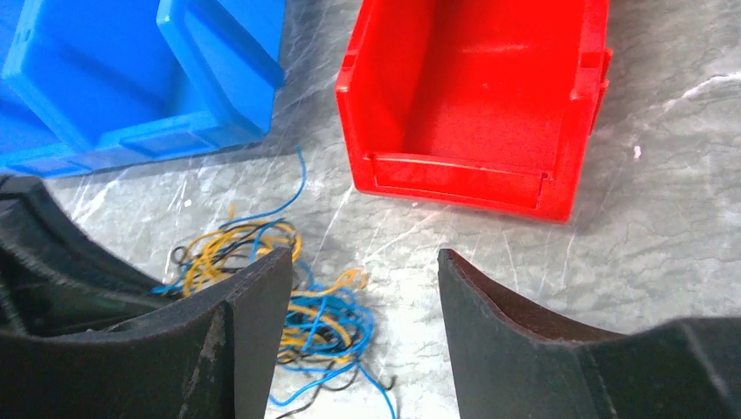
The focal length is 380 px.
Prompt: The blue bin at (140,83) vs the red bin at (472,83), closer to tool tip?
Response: Weighing the blue bin at (140,83) against the red bin at (472,83), the one closer to the hand is the red bin.

